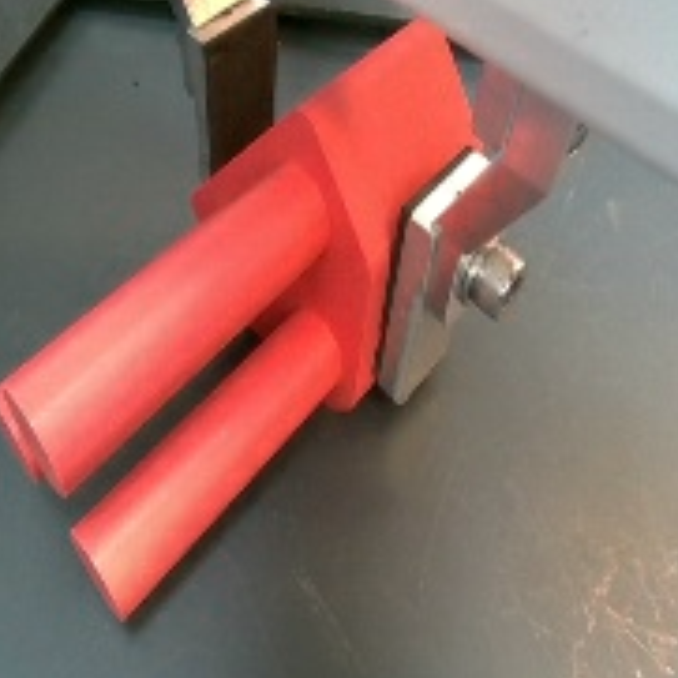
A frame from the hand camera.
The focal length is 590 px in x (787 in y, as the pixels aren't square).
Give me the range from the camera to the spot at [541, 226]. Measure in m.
Maybe 0.185 m.
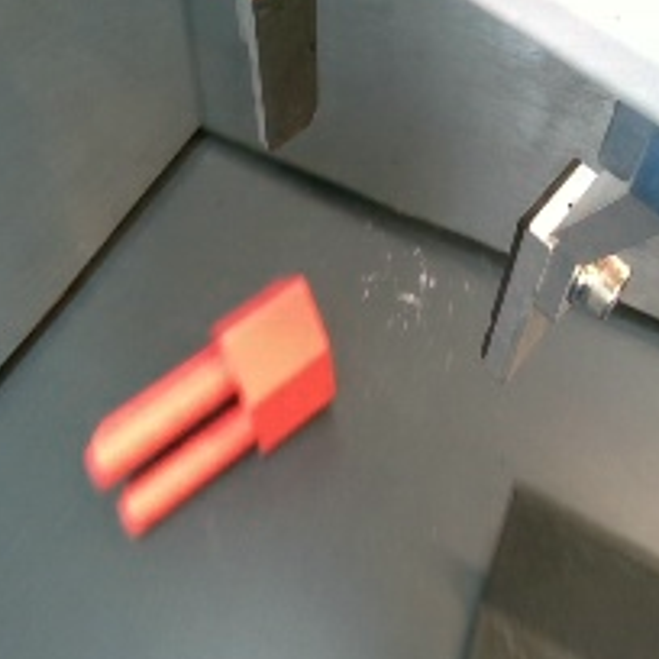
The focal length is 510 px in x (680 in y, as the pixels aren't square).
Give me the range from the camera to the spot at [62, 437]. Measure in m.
Maybe 0.254 m.
